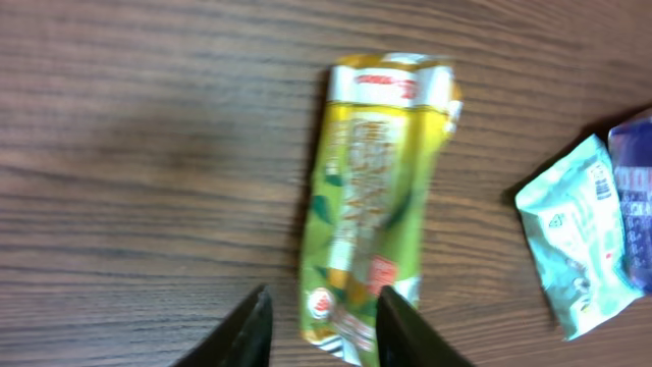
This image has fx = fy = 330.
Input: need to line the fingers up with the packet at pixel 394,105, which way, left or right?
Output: right
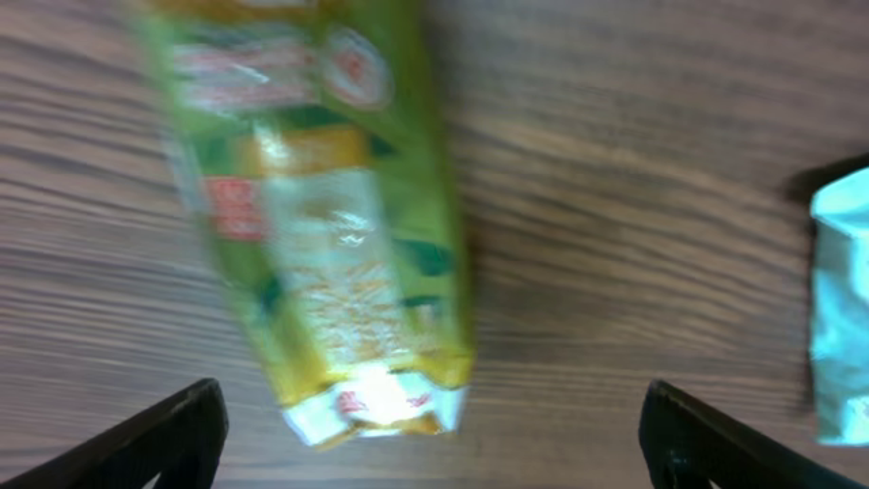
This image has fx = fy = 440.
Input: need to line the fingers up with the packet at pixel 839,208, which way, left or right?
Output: right
